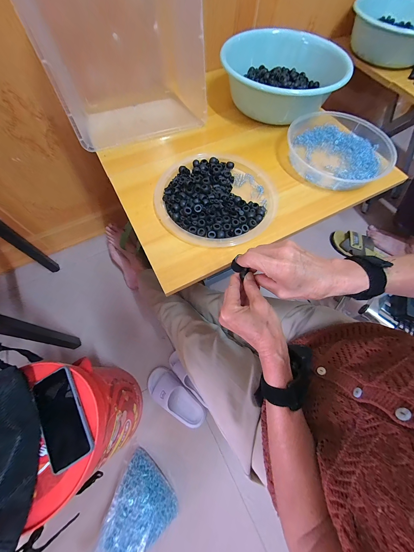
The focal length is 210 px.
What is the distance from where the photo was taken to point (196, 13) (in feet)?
1.41

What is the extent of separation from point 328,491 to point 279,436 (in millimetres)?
58

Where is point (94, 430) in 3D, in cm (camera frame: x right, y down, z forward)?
(-21.5, 29.4, 40.6)

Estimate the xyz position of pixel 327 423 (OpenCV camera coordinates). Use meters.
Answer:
(0.150, 0.184, 0.266)

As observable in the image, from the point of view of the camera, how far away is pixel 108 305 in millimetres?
922

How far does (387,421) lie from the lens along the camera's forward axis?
197mm

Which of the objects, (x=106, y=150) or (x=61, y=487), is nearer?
(x=61, y=487)

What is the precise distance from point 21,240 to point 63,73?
0.55 metres

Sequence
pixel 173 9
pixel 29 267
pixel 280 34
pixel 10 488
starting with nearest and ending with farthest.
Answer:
pixel 10 488
pixel 173 9
pixel 280 34
pixel 29 267

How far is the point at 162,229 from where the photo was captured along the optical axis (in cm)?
40.4

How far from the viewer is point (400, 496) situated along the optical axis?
0.15 meters

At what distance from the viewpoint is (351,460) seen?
0.654 feet

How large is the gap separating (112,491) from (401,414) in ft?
2.94

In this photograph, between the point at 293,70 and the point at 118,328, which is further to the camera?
the point at 118,328

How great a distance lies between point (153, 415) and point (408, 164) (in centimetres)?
174.1

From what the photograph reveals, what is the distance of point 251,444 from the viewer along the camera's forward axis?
34.1cm

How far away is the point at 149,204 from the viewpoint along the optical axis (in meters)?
0.43

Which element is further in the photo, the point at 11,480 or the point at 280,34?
the point at 280,34

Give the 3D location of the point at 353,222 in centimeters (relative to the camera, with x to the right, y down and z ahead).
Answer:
(75.9, -27.9, 110.3)

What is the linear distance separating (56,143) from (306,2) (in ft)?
3.17

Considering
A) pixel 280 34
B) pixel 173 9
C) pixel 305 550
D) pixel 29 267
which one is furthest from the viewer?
pixel 29 267

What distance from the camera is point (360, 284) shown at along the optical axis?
259 millimetres

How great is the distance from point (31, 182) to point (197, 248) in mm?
642
